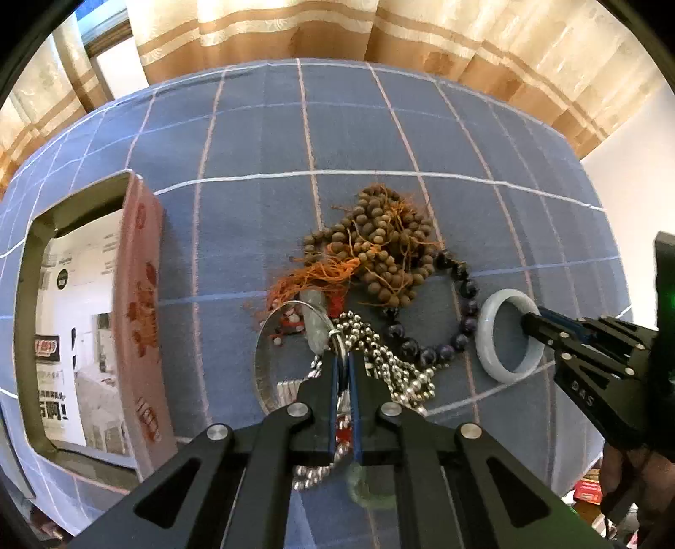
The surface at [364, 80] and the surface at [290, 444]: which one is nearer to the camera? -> the surface at [290, 444]
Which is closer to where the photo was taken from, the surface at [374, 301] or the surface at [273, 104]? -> the surface at [374, 301]
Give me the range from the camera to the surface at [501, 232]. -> 19.8 cm
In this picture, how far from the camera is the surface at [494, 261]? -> 18.8 cm
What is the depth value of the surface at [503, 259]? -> 19.1 cm
